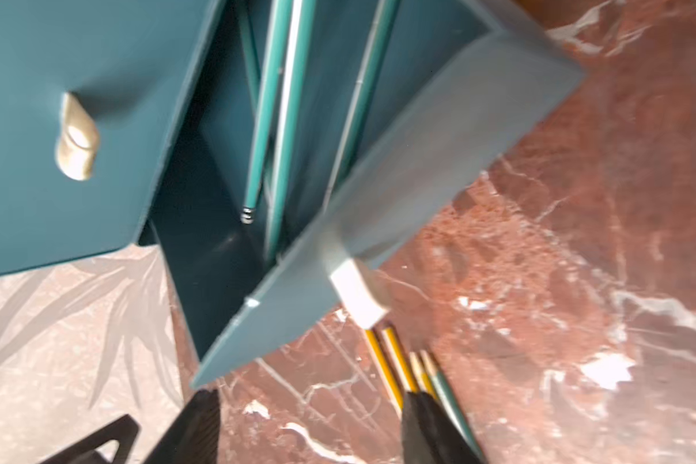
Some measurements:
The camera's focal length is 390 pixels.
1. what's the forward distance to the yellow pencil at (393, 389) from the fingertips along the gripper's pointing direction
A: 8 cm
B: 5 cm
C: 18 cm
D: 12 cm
D
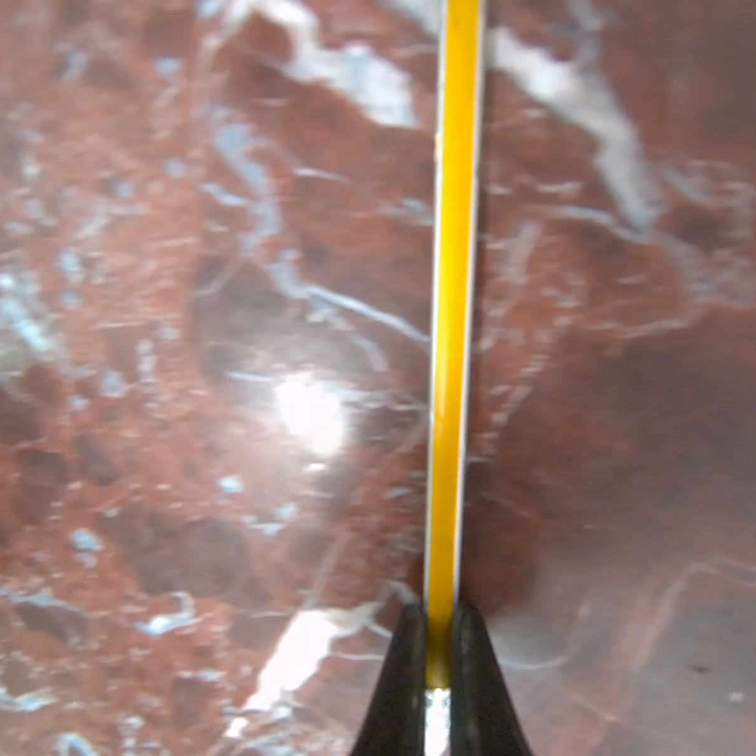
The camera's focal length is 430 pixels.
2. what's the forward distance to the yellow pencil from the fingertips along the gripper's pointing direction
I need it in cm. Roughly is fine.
2 cm
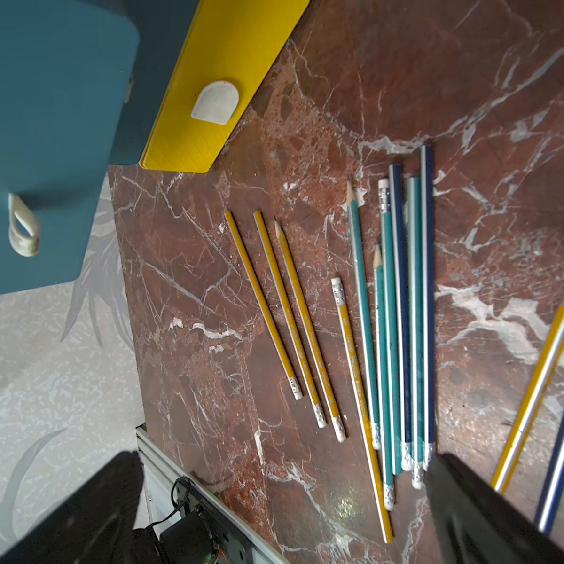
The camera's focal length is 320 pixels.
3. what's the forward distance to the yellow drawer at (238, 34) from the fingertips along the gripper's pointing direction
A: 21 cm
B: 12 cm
A
